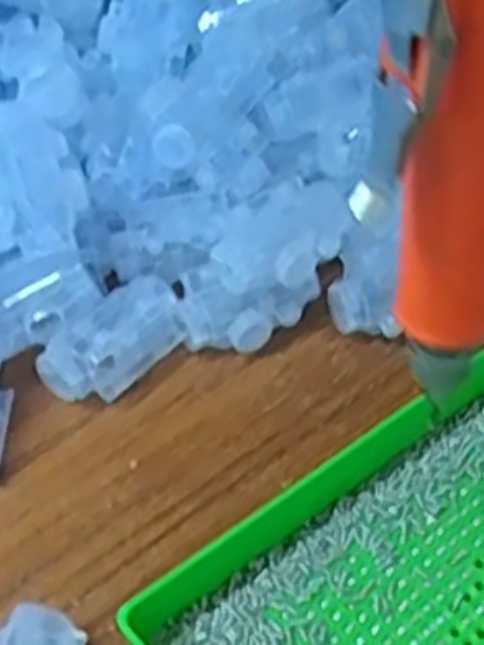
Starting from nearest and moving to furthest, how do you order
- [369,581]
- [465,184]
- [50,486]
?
1. [465,184]
2. [369,581]
3. [50,486]

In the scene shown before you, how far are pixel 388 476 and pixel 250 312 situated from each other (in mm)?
110

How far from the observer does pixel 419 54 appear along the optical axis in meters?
0.249

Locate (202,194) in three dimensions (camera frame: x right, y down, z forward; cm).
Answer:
(-1.9, -6.4, 51.3)

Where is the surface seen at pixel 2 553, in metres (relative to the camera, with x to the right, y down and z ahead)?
(-0.097, 0.095, 0.425)

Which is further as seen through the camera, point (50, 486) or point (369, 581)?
point (50, 486)

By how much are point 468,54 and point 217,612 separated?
231 millimetres

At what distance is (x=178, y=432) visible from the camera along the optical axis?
1.515 feet

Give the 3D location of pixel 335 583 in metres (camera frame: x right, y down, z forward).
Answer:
(0.036, 0.102, 0.389)

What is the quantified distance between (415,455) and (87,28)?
306 millimetres

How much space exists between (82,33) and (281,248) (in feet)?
0.631

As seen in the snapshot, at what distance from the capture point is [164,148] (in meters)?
0.501

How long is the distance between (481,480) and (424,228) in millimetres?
160

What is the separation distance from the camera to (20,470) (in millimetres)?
453

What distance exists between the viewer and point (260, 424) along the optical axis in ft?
1.519

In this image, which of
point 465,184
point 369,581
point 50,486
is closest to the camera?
point 465,184

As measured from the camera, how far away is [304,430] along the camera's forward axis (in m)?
0.459

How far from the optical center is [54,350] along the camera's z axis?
0.468 meters

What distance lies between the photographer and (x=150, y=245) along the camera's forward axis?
49.8 cm

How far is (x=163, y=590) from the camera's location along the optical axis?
370 millimetres

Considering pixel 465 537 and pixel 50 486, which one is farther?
pixel 50 486

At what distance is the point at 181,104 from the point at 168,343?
0.118m
